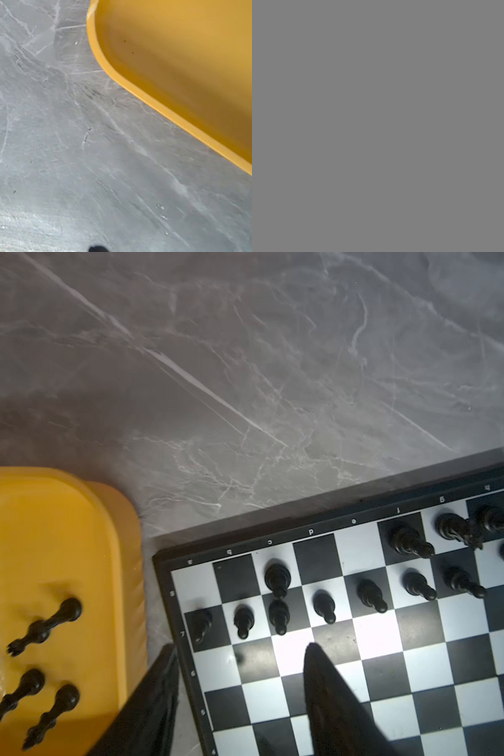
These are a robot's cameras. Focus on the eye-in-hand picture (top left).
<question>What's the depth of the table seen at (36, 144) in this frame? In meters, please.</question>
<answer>0.308 m.</answer>
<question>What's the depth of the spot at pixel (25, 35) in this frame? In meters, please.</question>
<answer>0.292 m.</answer>
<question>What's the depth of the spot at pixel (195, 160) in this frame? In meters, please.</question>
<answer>0.326 m.</answer>
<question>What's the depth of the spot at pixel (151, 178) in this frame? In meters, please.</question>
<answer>0.324 m.</answer>
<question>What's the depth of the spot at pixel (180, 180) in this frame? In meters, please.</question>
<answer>0.327 m.</answer>
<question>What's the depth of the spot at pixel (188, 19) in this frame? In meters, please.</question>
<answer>0.306 m.</answer>
